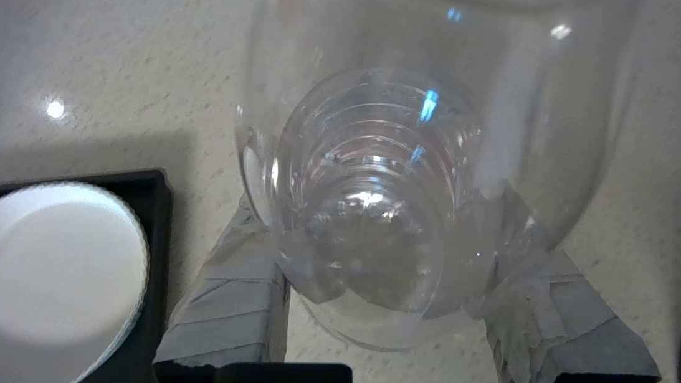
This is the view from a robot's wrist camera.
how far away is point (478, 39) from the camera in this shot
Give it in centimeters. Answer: 26 centimetres
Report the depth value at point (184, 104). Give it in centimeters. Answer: 24 centimetres
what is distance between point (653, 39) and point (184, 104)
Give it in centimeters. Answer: 30 centimetres
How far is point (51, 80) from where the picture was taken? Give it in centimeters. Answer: 25 centimetres
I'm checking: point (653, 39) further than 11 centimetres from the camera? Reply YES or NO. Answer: YES
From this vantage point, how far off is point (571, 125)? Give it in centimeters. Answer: 23 centimetres
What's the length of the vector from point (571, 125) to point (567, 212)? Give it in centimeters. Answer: 5 centimetres
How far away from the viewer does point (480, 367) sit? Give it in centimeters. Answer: 18 centimetres
